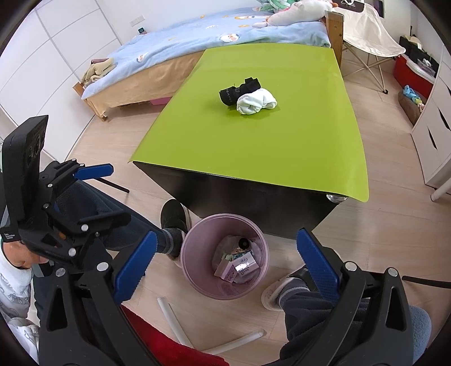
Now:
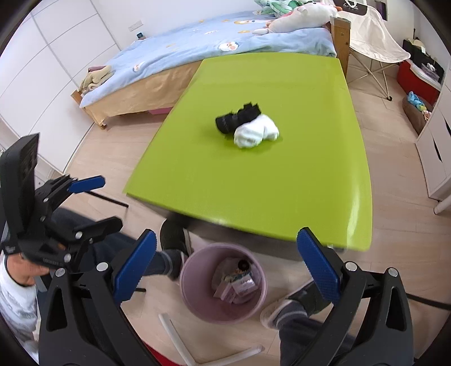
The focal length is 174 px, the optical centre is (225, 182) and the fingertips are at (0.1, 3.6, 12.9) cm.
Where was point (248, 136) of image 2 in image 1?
[250, 103]
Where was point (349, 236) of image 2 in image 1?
[348, 190]
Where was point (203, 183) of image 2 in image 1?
[208, 145]
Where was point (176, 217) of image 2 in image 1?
[180, 184]
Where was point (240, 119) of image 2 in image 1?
[242, 91]
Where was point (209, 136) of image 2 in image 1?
[213, 108]
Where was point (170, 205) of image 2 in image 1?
[175, 167]
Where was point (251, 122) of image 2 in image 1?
[252, 93]
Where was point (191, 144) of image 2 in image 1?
[196, 115]
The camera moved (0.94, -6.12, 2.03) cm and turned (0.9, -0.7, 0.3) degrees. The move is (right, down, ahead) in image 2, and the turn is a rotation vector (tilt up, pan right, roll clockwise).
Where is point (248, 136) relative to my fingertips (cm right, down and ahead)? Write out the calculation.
Same point in image 1: (250, 103)
Lens distortion: too large to triangulate
Depth ≈ 25.2 cm
Right of the camera ≈ 3.5 cm
Down from the camera ≈ -6.9 cm
Offset = (right, down, depth) - fingertips = (3.5, -6.9, 25.2) - (0.1, 3.6, 12.9) = (3.4, -10.5, 12.3) cm
Would closing now pinch that exact spot? no
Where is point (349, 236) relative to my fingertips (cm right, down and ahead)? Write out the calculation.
Same point in image 1: (348, 190)
Lens distortion: too large to triangulate
Depth ≈ 17.9 cm
Right of the camera ≈ 16.6 cm
Down from the camera ≈ 7.2 cm
Offset = (right, down, depth) - fingertips = (16.6, 7.2, 17.9) - (0.1, 3.6, 12.9) = (16.5, 3.6, 5.0) cm
Would closing now pinch that exact spot? no
